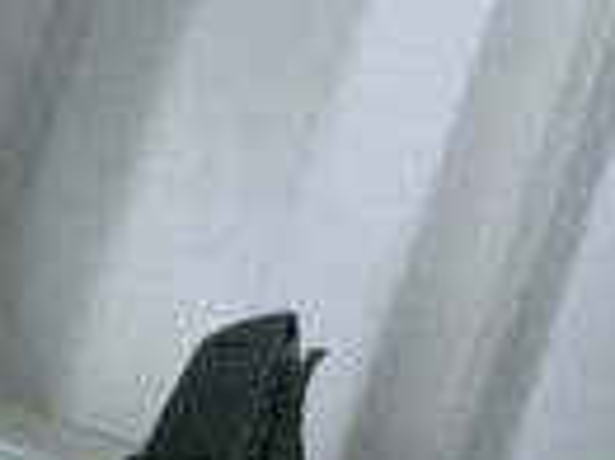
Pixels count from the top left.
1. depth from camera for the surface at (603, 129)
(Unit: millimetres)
145mm.
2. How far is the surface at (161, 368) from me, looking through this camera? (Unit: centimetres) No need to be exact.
14cm.
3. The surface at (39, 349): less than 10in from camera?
Yes.
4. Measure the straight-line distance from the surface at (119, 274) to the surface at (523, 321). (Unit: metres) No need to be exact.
0.06m.
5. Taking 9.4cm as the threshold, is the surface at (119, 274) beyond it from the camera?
Yes.
